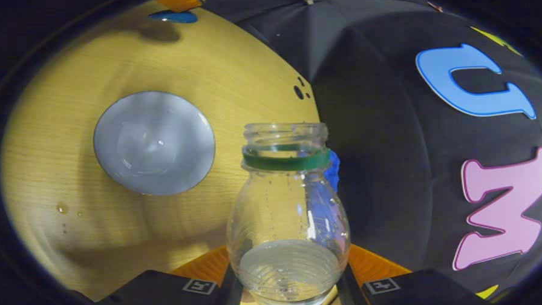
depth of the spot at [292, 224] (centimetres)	7.8
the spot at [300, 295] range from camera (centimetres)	7.5
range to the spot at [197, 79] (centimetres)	20.0
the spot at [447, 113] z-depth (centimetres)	33.0
